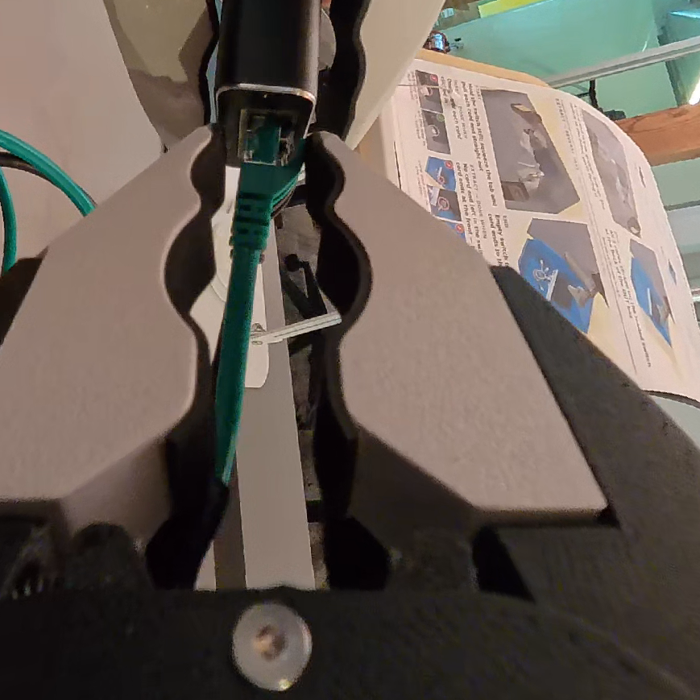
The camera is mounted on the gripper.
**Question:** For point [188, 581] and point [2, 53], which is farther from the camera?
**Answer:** point [2, 53]

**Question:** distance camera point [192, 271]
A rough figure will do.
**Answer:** 4 in

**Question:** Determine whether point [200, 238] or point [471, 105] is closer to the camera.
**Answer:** point [200, 238]

